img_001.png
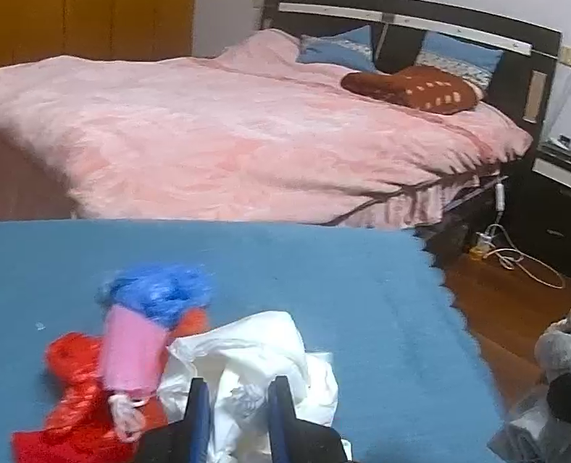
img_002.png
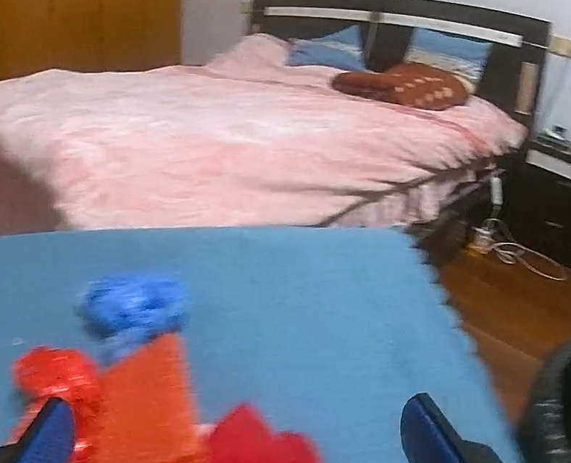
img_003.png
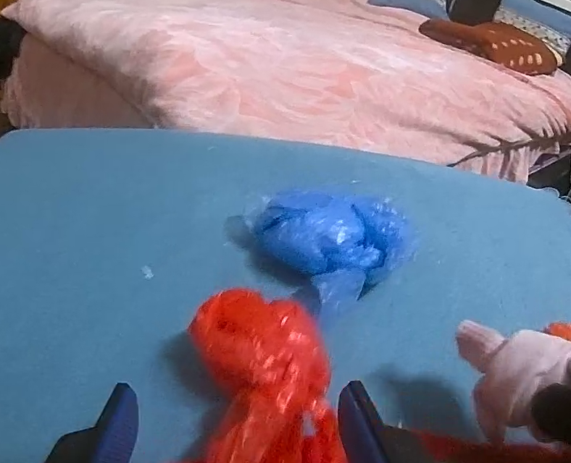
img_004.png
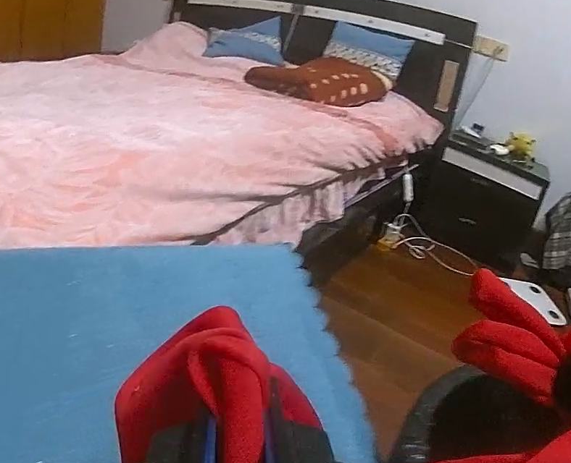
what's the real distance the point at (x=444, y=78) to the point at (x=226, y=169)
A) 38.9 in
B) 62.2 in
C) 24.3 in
B)
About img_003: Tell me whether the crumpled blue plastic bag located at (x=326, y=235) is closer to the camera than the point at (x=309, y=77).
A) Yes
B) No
A)
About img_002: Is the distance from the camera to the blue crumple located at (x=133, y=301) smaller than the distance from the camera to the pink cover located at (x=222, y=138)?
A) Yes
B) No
A)
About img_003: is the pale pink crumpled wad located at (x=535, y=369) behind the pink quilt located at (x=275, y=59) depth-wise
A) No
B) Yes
A)
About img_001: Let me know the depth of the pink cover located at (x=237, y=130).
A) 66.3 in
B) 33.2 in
B)
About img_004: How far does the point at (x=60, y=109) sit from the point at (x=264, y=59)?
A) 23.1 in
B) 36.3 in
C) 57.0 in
C)
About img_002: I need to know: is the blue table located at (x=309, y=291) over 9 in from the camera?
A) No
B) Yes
B)
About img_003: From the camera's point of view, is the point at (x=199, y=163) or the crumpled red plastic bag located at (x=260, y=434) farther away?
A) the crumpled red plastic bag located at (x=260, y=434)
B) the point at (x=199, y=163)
B)
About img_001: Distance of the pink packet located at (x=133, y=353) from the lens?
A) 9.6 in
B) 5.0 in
A)
